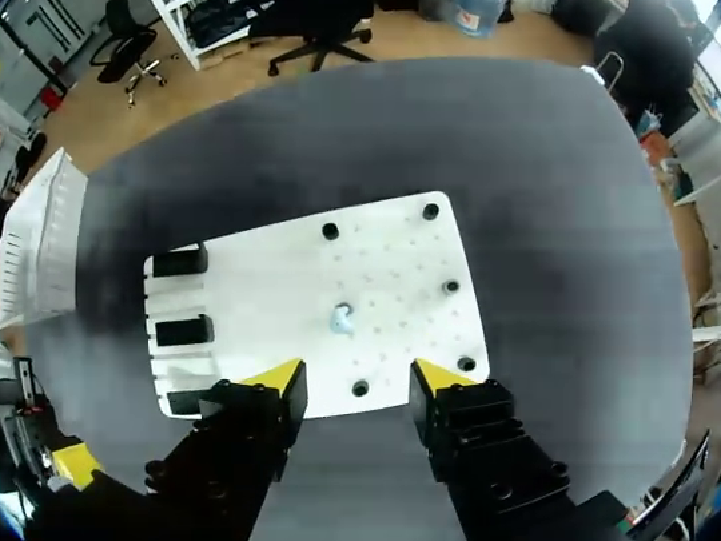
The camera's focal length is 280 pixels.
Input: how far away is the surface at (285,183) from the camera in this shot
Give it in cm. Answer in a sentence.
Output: The distance from the camera to the surface at (285,183) is 24.1 centimeters.
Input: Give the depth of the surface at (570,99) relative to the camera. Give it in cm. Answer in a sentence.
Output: From the viewpoint of this photo, the surface at (570,99) is 25.1 centimeters away.
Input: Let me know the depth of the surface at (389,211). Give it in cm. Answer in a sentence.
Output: The range from the camera to the surface at (389,211) is 22.3 centimeters.
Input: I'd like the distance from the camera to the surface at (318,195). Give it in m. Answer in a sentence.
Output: The camera is separated from the surface at (318,195) by 0.236 meters.
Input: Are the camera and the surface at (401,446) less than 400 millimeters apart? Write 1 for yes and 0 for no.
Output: 1
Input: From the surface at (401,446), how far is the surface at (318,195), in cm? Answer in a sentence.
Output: The segment joining the surface at (401,446) and the surface at (318,195) has a length of 22.1 centimeters.
